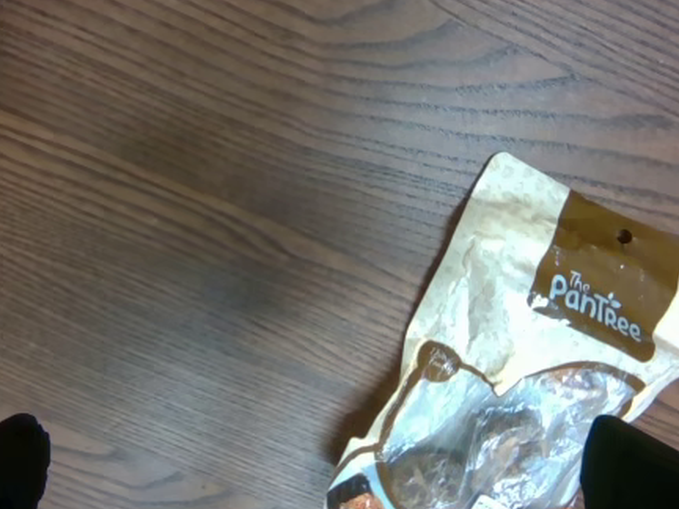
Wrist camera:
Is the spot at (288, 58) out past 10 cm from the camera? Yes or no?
Yes.
